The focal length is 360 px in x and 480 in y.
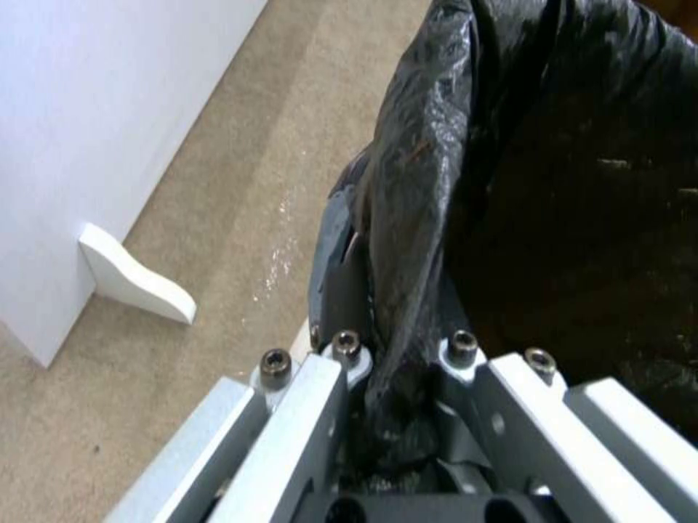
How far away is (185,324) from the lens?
0.55 meters

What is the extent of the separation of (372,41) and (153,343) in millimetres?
842

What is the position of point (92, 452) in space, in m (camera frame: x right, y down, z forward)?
(-0.322, 0.182, 0.447)

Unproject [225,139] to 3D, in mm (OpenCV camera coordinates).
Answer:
(-249, -184, 722)

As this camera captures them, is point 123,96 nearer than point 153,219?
Yes

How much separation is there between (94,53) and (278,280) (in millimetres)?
341

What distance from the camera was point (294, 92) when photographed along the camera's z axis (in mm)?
842

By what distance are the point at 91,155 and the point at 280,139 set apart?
37.7cm

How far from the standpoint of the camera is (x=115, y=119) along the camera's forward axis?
47.4cm

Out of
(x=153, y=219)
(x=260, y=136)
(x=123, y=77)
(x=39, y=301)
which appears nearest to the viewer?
(x=39, y=301)

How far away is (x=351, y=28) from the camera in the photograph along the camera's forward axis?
1028mm

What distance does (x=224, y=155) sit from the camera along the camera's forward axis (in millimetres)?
706

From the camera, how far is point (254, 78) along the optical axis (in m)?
0.82

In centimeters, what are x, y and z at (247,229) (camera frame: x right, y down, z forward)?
(-18.2, -4.3, 64.8)

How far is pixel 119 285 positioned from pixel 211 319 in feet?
0.43

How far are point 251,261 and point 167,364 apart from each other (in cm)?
18.2

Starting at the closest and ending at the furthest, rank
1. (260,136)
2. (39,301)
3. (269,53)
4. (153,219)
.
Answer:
(39,301) < (153,219) < (260,136) < (269,53)

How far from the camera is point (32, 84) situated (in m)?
0.35

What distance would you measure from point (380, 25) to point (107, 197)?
0.87m

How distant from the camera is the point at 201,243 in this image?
61.0 cm

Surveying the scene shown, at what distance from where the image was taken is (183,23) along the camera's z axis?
1.910 feet

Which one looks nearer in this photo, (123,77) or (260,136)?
(123,77)

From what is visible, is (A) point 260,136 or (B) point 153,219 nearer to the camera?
(B) point 153,219
